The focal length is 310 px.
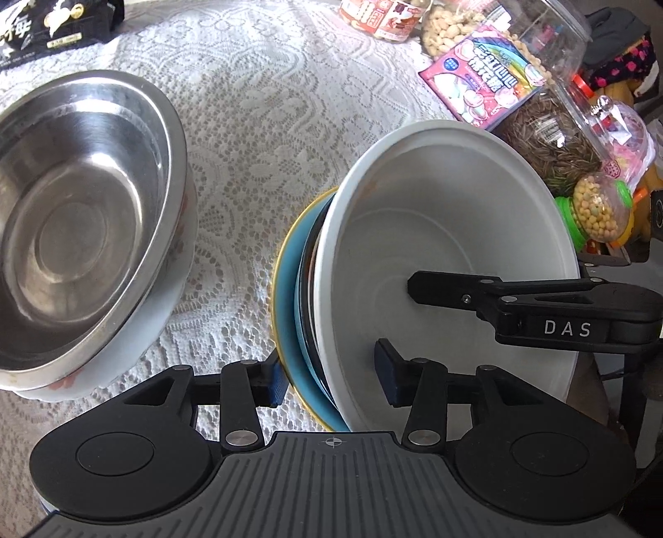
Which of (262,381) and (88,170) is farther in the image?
(88,170)

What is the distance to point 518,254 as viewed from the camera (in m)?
0.144

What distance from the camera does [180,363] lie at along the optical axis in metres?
0.164

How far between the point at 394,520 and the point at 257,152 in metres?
0.245

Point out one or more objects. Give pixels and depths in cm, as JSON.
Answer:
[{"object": "steel bowl", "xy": [75, 215], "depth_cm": 14.0}, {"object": "white bowl", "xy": [448, 248], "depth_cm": 16.5}]

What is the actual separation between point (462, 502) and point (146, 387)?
85 mm

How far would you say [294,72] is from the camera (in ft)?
0.893

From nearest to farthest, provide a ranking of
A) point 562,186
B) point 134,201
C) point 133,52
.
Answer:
point 134,201 < point 133,52 < point 562,186

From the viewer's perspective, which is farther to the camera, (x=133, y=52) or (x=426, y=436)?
(x=133, y=52)

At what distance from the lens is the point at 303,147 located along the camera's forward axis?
0.243 meters

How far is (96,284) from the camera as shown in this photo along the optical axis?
0.452ft

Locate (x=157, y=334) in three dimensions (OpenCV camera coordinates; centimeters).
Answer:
(-8.4, 3.0, 13.1)

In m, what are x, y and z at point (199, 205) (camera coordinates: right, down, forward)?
(-0.092, -0.047, 0.198)

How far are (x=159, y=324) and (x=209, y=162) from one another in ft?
0.438

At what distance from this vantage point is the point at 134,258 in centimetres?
14.8

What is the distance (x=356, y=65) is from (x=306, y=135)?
15.9 centimetres

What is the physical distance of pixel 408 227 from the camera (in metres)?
0.153

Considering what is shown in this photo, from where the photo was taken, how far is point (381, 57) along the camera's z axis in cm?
34.5
